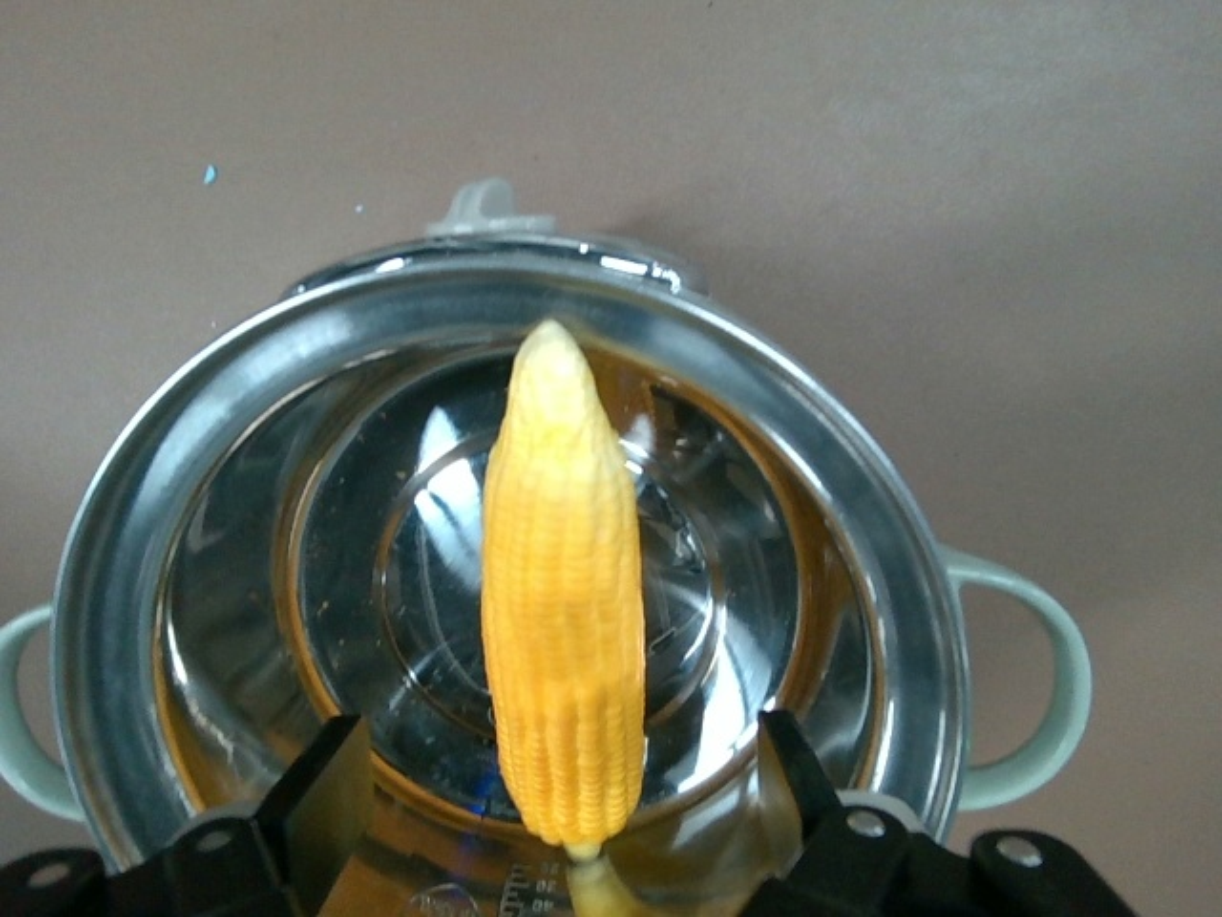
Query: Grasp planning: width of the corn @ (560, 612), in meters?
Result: Maybe 0.039 m.
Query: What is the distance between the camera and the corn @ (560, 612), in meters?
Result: Roughly 0.178 m from the viewpoint.
